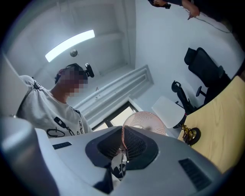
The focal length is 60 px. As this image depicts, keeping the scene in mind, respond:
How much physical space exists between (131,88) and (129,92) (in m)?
0.16

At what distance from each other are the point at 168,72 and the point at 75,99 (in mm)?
2911

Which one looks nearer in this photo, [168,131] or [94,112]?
[168,131]

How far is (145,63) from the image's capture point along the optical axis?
156.5 centimetres

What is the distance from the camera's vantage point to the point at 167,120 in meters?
0.27

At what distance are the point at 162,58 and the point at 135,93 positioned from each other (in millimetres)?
1162

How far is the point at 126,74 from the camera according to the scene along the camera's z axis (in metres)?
1.35

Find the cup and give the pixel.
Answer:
(147, 120)

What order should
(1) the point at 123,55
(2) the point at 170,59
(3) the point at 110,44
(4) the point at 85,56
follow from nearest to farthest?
1. (2) the point at 170,59
2. (4) the point at 85,56
3. (3) the point at 110,44
4. (1) the point at 123,55

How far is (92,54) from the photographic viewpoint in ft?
5.01

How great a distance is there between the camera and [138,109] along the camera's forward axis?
59.73 inches

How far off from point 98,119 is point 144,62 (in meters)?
2.11

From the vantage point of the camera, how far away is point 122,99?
63.82 inches

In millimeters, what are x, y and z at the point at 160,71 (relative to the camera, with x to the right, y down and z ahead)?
(1009, -721, 1329)

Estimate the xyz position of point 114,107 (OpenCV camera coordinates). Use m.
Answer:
(-0.225, 0.289, 1.574)

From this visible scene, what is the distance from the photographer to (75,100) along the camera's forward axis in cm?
169.8

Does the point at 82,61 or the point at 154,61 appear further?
the point at 82,61

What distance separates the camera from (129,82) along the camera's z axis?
5.246 ft
